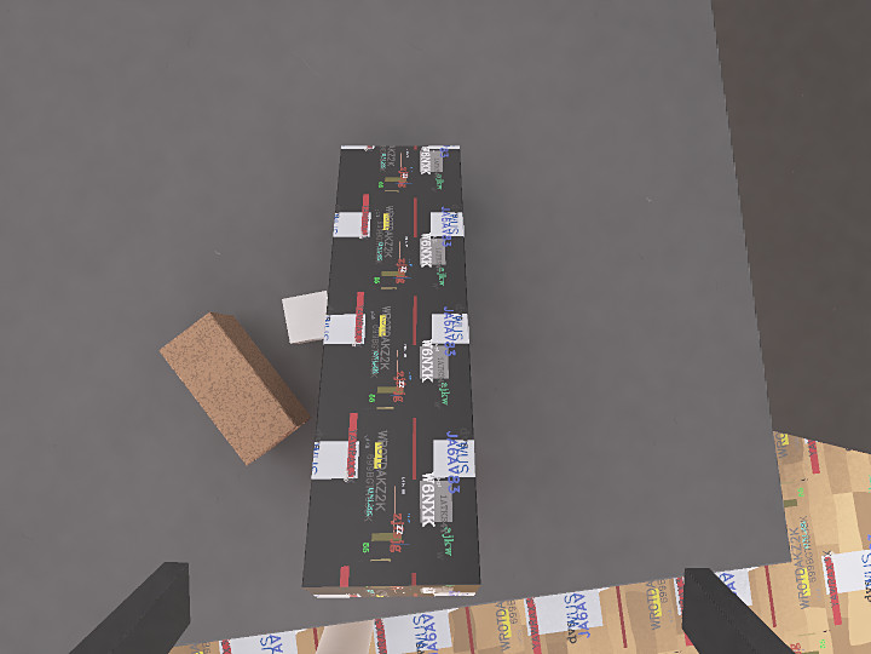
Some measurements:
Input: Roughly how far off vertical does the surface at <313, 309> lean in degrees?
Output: 90
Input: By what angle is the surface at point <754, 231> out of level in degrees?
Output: 90
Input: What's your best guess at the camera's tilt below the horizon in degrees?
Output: 88
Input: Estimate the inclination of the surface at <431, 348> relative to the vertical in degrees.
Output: 62
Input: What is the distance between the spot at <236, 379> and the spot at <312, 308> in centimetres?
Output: 6.4
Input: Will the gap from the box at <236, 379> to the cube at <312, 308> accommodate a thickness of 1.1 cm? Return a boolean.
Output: True
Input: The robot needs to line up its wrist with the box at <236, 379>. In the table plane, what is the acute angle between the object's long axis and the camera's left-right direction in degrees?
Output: 52
